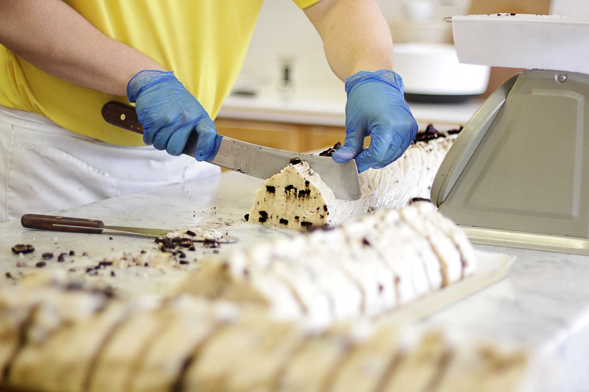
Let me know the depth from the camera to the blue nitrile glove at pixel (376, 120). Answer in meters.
1.270 m
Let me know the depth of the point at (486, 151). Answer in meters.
1.173 m
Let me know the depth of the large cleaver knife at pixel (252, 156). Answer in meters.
1.272 m
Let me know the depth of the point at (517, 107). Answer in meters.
1.159 m
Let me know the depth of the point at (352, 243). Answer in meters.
0.934 m
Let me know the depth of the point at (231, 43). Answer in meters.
1.507 m
